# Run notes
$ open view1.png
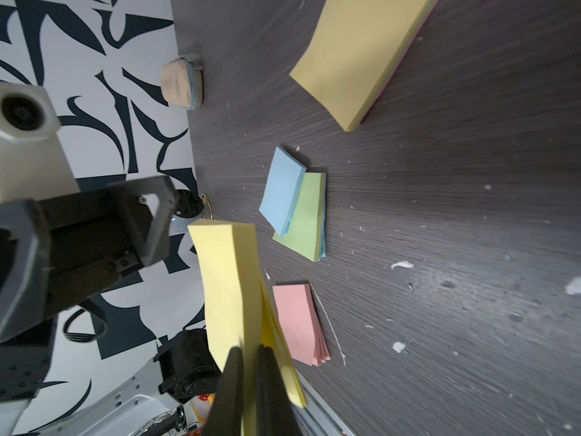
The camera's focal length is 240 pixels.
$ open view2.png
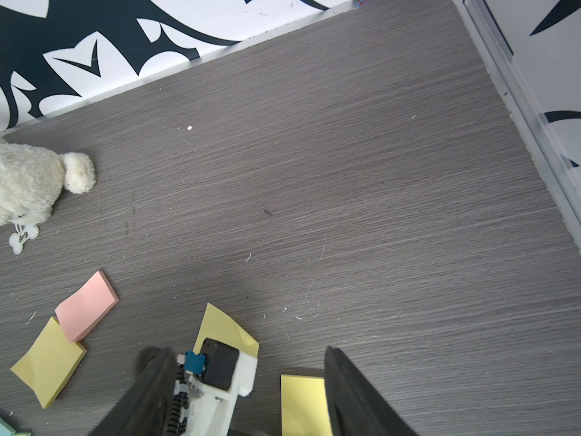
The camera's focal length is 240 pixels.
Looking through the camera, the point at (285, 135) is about 346 millimeters away.
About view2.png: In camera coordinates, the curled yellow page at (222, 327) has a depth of 284 millimeters.
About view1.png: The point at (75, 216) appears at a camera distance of 142 millimeters.
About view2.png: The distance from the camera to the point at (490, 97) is 336 millimeters.
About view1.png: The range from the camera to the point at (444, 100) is 144 millimeters.
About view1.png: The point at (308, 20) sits 207 millimeters from the camera.
